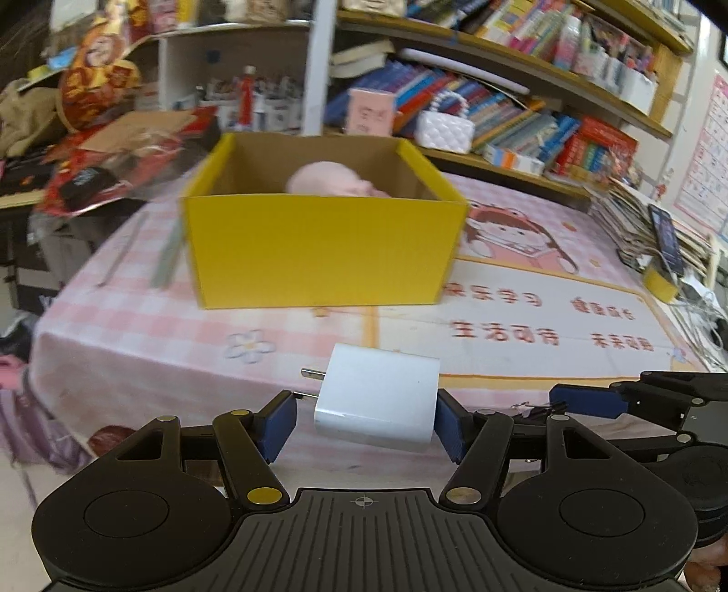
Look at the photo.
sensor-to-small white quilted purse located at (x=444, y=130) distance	653 millimetres
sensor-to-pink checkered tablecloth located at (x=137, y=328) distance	268 millimetres
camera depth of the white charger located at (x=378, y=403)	132 millimetres
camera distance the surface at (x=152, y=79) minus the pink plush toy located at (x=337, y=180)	267 millimetres
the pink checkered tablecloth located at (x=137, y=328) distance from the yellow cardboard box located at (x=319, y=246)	190 millimetres
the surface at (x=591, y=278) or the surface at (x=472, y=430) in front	the surface at (x=472, y=430)
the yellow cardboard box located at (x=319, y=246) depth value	274 millimetres
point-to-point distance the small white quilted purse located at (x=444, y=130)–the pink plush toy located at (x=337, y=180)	465 millimetres
